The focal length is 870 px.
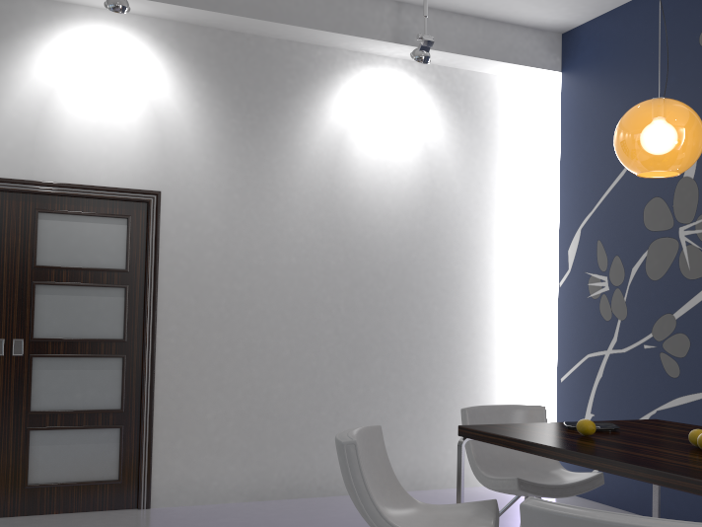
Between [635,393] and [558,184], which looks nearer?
[635,393]

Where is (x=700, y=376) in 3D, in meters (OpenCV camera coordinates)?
(2.14, 0.69, 5.25)

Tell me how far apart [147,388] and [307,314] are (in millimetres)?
1197

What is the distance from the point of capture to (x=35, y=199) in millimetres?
5521

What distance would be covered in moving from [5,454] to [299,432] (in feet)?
6.17

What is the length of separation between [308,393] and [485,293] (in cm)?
162

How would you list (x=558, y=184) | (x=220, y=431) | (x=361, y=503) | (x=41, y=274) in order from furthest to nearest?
(x=558, y=184), (x=220, y=431), (x=41, y=274), (x=361, y=503)

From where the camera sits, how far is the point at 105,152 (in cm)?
568

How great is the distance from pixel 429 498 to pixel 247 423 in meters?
1.39

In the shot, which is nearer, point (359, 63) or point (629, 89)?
point (629, 89)

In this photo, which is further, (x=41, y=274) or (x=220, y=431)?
(x=220, y=431)

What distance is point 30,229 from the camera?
18.1ft

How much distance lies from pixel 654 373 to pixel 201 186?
10.6 feet

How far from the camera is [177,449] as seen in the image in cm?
575

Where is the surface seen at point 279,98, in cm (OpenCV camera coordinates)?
(-50, -115, 616)

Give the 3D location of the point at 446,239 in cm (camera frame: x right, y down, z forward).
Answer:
(72, -18, 662)

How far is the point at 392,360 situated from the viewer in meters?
6.39

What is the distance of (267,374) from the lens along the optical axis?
601cm

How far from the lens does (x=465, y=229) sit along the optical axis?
6.69m

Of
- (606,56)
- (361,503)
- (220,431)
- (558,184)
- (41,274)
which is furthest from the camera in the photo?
(558,184)

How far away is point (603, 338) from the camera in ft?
20.0

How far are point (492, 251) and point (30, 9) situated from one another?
11.9 ft

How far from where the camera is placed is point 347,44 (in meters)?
6.27
